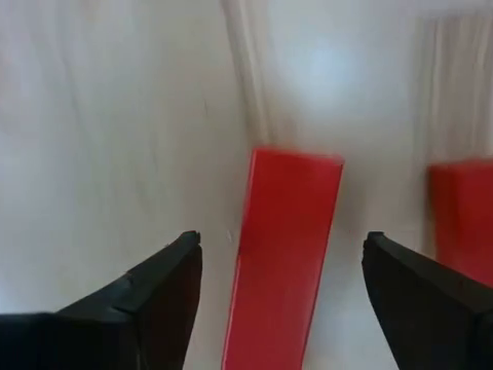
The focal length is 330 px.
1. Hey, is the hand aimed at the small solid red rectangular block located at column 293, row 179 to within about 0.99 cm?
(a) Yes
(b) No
(b)
